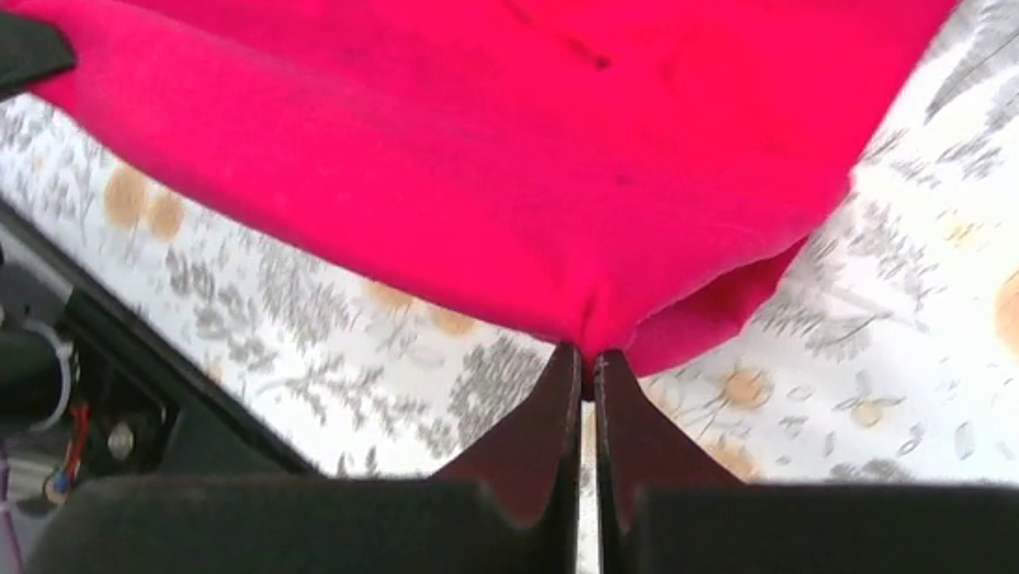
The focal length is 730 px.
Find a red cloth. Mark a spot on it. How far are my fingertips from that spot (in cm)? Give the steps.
Where the fingertips would meet: at (590, 354), depth ≈ 14.9 cm
Red cloth: at (572, 112), depth ≈ 31.9 cm
Forward = object depth − fingertip depth = 31.9 − 14.9 = 17.0 cm
Right of the fingertips ≈ -0.9 cm
Down from the fingertips ≈ -8.3 cm
Straight-line distance = √(forward² + right² + down²) = √(17.0² + (-0.9)² + (-8.3)²) = 18.9 cm
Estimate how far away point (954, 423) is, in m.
0.27
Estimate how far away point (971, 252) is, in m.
0.27
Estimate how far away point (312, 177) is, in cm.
17.2
